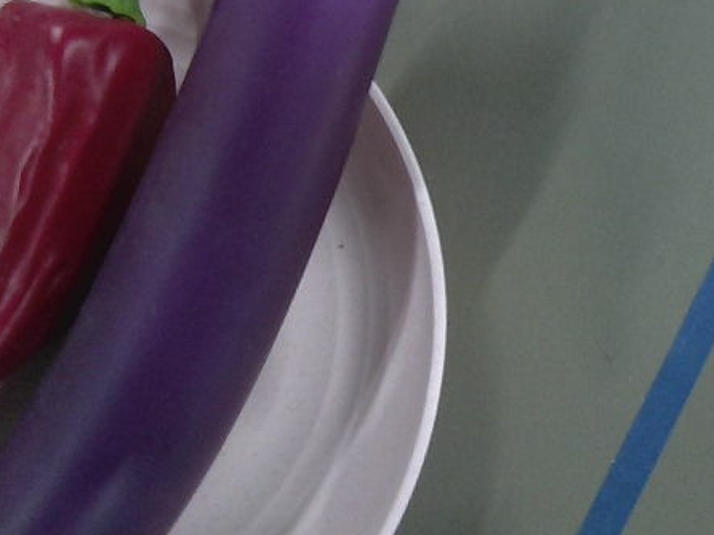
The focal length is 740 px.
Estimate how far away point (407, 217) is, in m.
0.180
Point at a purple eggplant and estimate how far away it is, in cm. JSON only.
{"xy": [116, 442], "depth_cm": 14.7}
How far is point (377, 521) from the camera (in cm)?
16.6
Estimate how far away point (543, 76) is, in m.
0.211
